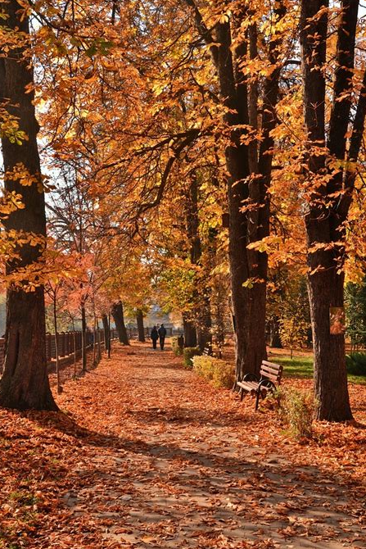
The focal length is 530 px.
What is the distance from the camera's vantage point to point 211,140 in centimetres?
1229

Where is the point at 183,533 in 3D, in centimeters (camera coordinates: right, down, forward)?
(0, 221, 449)

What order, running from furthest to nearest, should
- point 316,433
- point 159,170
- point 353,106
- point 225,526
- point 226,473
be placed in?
point 159,170, point 353,106, point 316,433, point 226,473, point 225,526

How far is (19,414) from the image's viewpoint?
880cm

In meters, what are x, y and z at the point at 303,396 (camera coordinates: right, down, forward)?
(1.80, 1.82, 7.88)

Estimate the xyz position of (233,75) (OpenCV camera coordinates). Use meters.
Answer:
(1.19, -4.64, 12.37)

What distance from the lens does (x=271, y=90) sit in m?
11.7

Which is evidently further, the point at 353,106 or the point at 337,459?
the point at 353,106

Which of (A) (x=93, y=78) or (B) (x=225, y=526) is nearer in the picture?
(B) (x=225, y=526)

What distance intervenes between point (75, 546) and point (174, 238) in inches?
682

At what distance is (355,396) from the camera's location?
13.4 metres

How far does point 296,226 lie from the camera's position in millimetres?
15028

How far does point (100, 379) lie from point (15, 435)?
1059cm

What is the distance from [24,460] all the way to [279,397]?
449cm

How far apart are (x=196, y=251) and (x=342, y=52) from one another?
48.2ft

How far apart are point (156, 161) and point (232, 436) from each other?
22.2 ft

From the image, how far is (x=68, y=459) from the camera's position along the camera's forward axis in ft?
22.4

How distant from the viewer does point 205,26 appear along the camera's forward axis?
41.3ft

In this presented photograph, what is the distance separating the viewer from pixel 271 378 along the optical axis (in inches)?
393

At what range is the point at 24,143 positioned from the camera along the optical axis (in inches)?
373

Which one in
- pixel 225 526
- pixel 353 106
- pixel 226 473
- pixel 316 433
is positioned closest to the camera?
pixel 225 526

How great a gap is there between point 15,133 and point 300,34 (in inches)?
194
